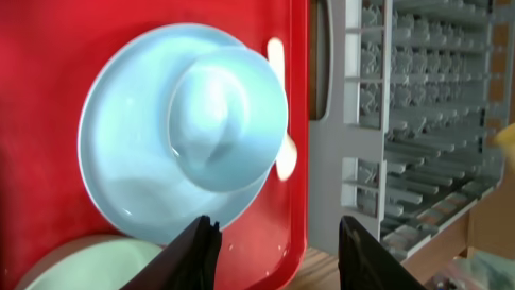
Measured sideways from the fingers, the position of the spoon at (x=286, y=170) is 0.3 in to the right.
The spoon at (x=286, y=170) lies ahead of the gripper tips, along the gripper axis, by 9.8 in.
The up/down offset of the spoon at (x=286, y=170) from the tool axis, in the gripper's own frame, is 6.3 in down.
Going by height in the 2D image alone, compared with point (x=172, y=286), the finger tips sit higher.
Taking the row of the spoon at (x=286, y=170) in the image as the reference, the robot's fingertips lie below it.
